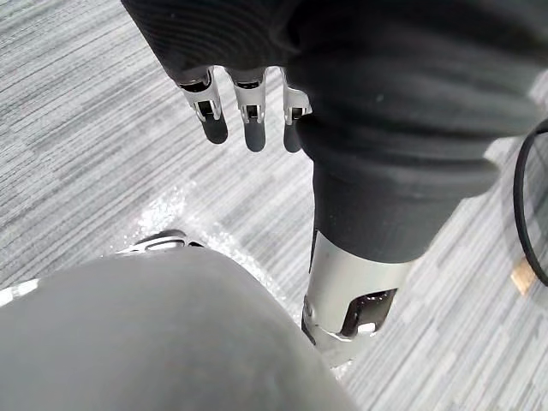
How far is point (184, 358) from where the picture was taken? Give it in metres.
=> 0.147 m
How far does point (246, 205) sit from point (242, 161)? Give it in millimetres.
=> 96 mm
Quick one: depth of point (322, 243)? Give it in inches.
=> 3.1 in
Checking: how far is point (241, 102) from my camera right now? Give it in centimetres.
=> 16.9 cm
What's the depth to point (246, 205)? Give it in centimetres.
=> 55.1 cm
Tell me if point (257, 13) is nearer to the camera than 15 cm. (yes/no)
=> yes
